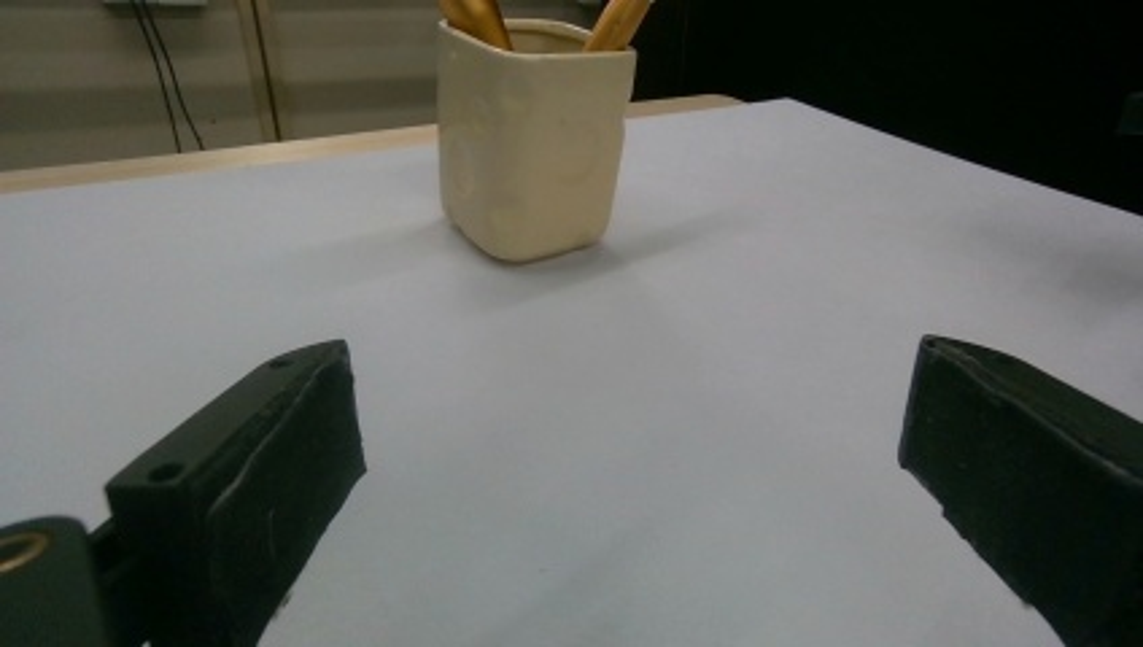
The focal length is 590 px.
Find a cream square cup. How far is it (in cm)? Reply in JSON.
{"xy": [535, 101], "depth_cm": 26.3}
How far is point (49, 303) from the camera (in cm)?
25.3
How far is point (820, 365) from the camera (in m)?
0.277
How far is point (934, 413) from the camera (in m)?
0.083
